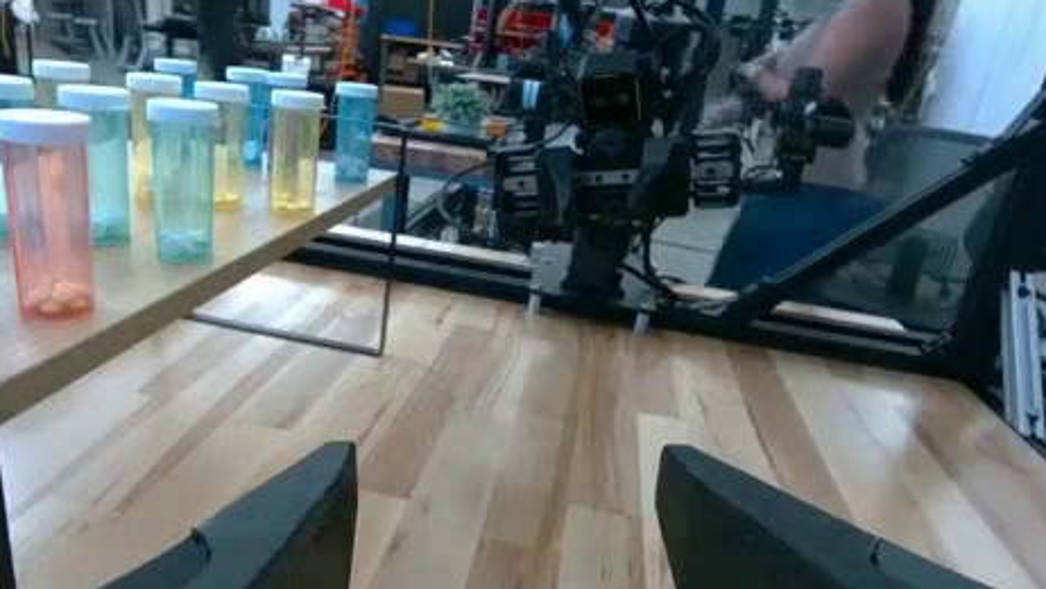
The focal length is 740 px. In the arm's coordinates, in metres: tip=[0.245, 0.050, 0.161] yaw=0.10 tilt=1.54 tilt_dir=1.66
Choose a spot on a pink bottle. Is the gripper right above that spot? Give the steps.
Pink bottle: at (39, 134)
Where the gripper would land: below the picture
Error right in the picture ≈ -0.131 m
Error up in the picture ≈ 0.119 m
Picture right, in the arm's axes = (cos(yaw), sin(yaw)) = (cos(0.10), sin(0.10)) = (0.995, 0.100)
Picture up, in the arm's axes = (-sin(yaw), cos(yaw)) = (-0.100, 0.995)
Move = error right × picture right + error up × picture up = -0.131 × (0.995, 0.100) + 0.119 × (-0.100, 0.995) = (-0.142, 0.105) m
Target = tip + move = (0.245, 0.050) + (-0.142, 0.105) = (0.103, 0.155) m
Distance to move = √((-0.142)² + 0.105²) = 0.177 m
Lined up (within 0.02 m)? 0.177 ≥ 0.02, so no
